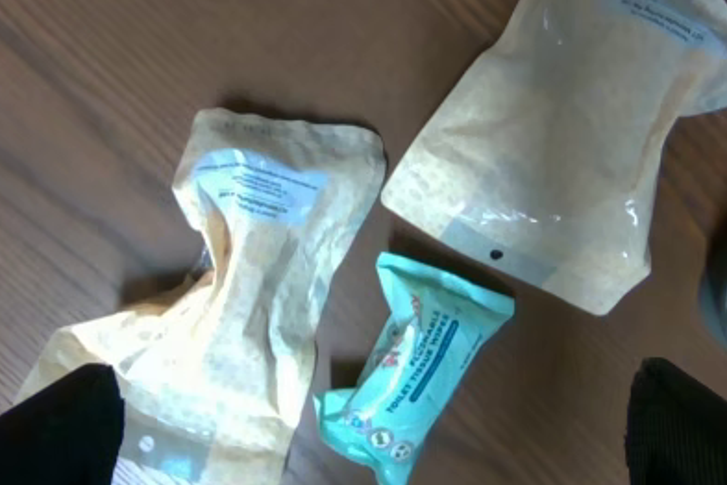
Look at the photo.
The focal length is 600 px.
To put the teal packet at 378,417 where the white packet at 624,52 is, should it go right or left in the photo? Right
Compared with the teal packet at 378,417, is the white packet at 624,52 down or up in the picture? Up
